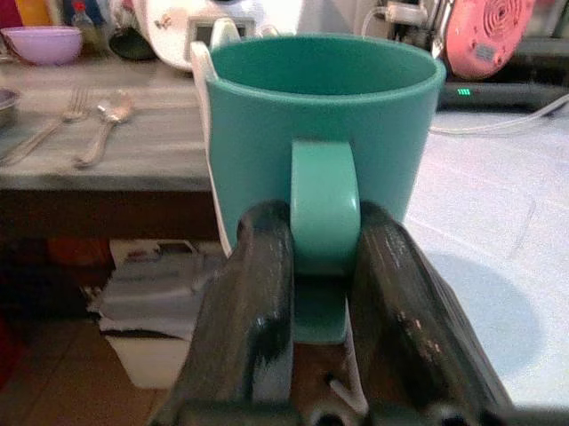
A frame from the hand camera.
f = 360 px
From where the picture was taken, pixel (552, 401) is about 0.16 metres away.
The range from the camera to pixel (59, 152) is 0.39 metres.
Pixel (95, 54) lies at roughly 0.87 metres from the camera.
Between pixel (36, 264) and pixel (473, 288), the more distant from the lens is pixel (36, 264).
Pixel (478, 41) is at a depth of 0.51 metres.
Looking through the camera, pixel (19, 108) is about 0.51 metres away.
